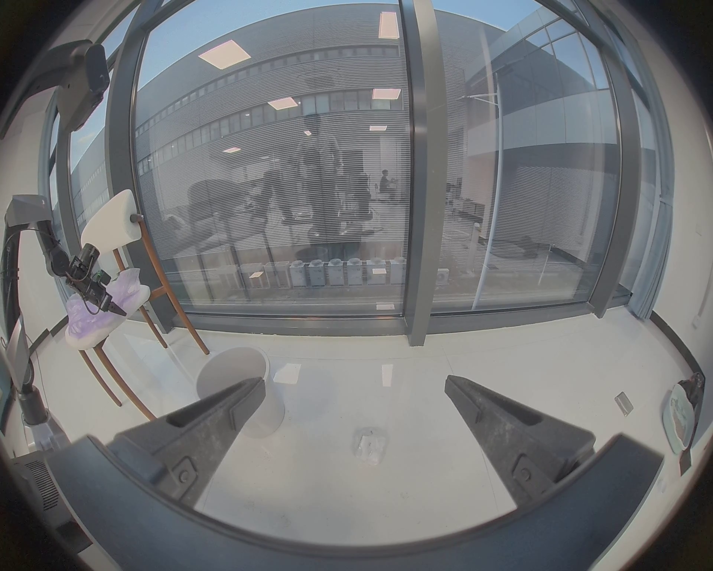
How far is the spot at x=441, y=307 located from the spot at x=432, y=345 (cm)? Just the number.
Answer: 21.7
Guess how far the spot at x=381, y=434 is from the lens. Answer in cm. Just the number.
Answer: 48.4
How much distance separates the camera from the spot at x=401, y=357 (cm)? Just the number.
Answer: 73.9
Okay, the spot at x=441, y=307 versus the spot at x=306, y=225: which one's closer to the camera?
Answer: spot at x=306, y=225
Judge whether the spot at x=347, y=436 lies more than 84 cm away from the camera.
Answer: no
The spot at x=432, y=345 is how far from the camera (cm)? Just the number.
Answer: 77.7
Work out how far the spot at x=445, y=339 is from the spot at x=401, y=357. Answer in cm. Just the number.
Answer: 23.2
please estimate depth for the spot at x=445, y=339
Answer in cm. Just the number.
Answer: 80.2
